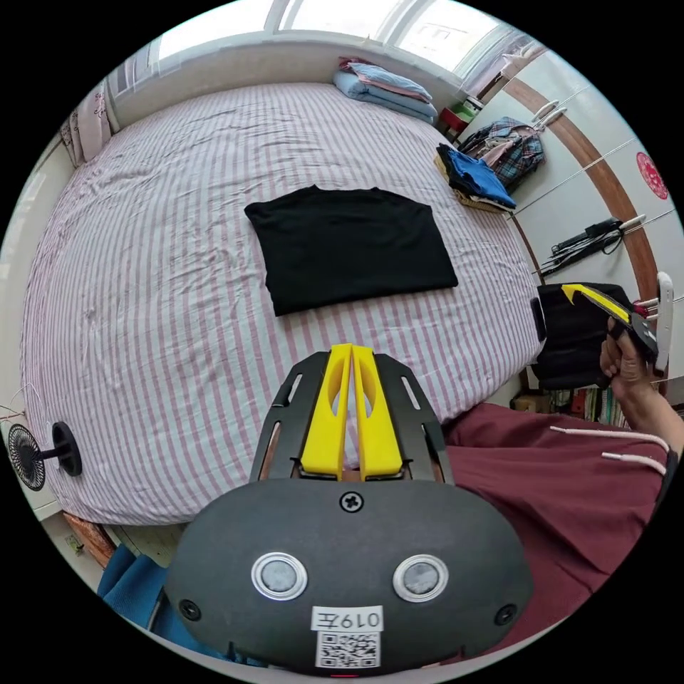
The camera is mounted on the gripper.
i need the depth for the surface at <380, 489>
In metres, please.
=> ~0.050 m
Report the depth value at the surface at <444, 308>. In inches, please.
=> ~20.1 in
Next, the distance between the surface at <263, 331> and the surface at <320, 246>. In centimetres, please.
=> ~23.5 cm
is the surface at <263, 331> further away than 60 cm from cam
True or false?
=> false
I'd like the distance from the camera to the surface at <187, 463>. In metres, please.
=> ~0.300 m
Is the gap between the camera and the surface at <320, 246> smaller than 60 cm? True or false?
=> true
